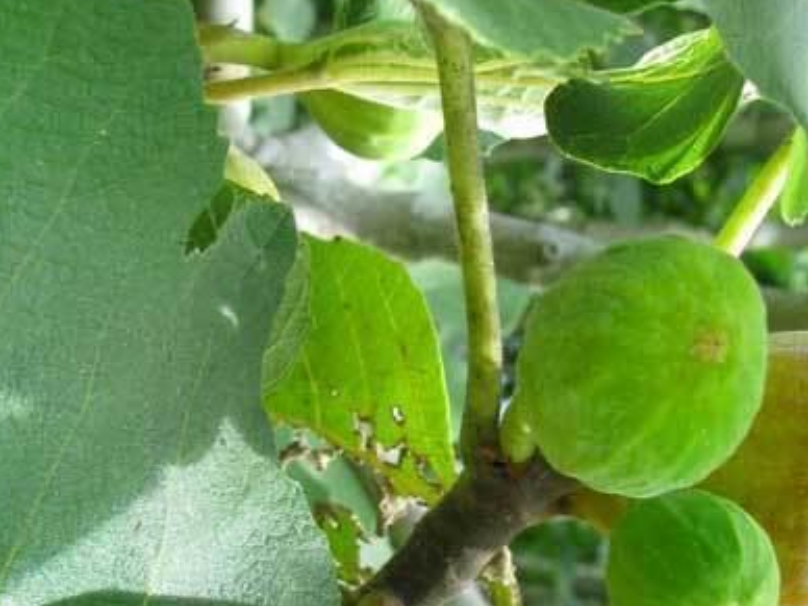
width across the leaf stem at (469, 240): 0.2 inches
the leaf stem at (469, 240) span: 2.6 inches
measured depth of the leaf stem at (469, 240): 15.6 inches
